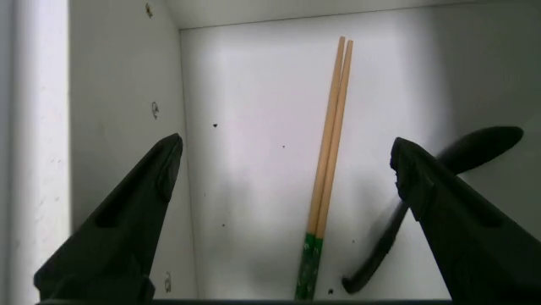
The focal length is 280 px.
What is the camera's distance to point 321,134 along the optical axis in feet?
0.696

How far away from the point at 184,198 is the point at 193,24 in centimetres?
14.1

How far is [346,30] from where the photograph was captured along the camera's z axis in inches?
8.63

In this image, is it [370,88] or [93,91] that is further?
[370,88]

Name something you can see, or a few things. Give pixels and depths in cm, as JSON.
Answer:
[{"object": "dark utensil", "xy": [480, 150], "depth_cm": 19.6}, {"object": "chopsticks", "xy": [330, 161], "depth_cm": 20.9}]

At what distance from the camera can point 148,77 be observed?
16.1 cm

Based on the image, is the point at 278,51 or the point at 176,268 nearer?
the point at 176,268

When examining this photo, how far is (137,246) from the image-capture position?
3.07 inches

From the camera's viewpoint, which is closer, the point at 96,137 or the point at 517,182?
the point at 96,137

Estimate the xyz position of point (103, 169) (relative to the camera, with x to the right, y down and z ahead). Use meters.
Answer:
(-0.064, 0.007, 0.106)

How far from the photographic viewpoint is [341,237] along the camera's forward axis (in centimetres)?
20.3

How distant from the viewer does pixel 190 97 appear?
0.224 meters

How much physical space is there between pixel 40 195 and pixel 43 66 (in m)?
0.045

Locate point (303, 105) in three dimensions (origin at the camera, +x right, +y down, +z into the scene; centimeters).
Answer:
(2.7, -3.6, 21.6)

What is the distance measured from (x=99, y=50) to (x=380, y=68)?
0.624 feet

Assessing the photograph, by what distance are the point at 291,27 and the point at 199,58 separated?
79 mm

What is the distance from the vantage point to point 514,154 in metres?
0.203

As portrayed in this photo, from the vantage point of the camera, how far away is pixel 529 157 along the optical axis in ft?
0.662
